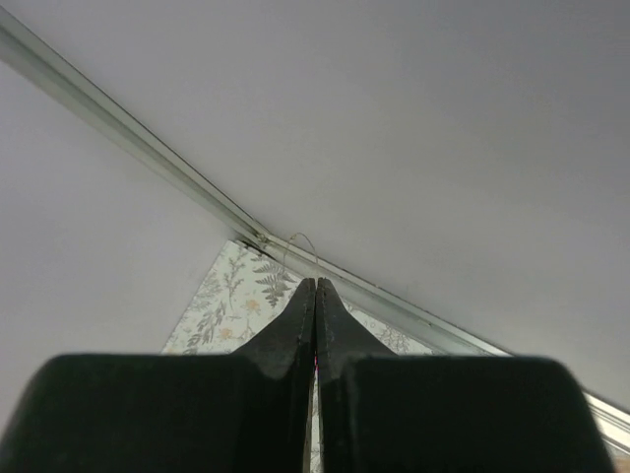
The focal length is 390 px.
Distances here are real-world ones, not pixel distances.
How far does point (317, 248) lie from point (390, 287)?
109 millimetres

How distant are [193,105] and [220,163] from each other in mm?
107

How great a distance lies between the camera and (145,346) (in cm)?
57.8

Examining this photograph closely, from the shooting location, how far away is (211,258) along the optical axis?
62.7cm

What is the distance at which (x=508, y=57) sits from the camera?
0.125m

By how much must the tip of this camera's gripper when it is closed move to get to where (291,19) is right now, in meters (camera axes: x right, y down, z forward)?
(-0.009, -0.111, 0.009)

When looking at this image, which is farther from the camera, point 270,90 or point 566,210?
point 270,90

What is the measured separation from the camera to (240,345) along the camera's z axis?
0.572 meters

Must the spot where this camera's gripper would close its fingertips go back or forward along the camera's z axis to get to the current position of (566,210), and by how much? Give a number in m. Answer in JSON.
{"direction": "forward", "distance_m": 0.030}

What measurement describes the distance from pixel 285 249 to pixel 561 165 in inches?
18.95

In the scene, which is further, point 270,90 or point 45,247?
point 45,247

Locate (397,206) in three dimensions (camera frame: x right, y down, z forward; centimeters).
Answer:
(5.5, -2.4, 27.1)

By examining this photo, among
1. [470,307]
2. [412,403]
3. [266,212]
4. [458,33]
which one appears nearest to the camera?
[412,403]

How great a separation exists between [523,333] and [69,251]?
0.485 metres

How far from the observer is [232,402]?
0.032 metres

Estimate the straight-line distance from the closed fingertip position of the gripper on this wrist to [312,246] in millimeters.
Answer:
378

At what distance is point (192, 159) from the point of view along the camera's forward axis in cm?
43.6

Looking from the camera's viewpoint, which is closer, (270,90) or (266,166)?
(270,90)

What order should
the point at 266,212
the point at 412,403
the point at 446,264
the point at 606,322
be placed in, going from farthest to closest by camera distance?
the point at 266,212
the point at 446,264
the point at 606,322
the point at 412,403

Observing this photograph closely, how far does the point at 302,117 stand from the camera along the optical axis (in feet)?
0.740

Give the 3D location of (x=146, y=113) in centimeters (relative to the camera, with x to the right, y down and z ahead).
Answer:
(-16.5, -12.1, 36.5)

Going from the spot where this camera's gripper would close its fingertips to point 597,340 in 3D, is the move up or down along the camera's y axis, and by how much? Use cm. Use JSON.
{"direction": "down", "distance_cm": 5.9}

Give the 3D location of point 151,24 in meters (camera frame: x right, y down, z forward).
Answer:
(-0.095, -0.122, 0.215)

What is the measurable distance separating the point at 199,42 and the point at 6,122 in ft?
0.772

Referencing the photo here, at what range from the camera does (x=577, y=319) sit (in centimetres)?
28.4

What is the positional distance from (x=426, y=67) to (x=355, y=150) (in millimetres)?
86

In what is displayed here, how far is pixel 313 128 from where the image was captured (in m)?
0.230
